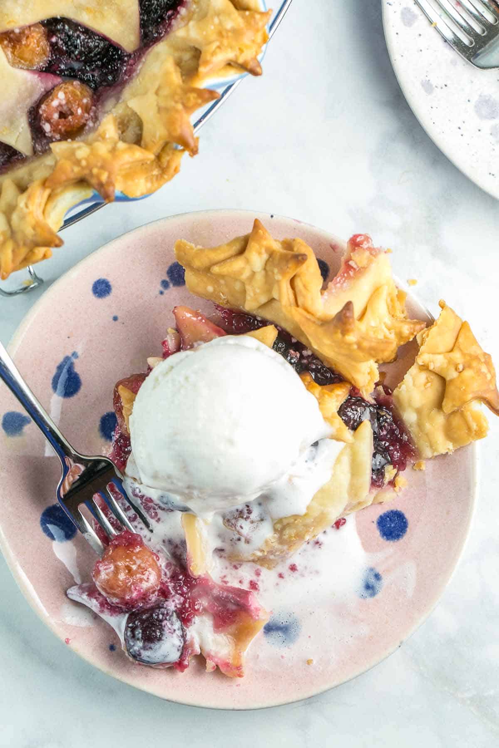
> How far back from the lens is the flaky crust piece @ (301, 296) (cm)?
42.3 cm
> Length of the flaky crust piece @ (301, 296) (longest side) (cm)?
8.6 cm
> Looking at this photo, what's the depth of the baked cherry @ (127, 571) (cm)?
43.0 cm
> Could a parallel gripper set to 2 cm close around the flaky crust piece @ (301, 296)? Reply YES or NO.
NO
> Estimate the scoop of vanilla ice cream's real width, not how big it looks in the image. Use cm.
6.0 cm
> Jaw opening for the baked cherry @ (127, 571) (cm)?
2.3 cm
